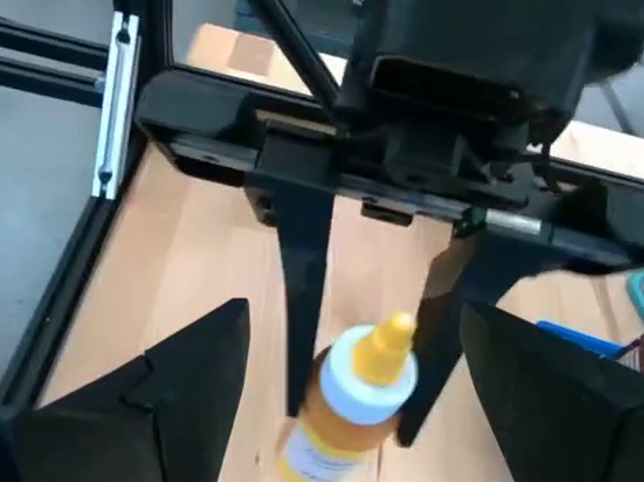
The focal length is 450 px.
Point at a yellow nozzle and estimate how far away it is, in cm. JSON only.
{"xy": [382, 348], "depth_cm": 13.1}
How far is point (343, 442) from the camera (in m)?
0.15
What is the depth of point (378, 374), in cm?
13.4
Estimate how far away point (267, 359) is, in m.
0.34
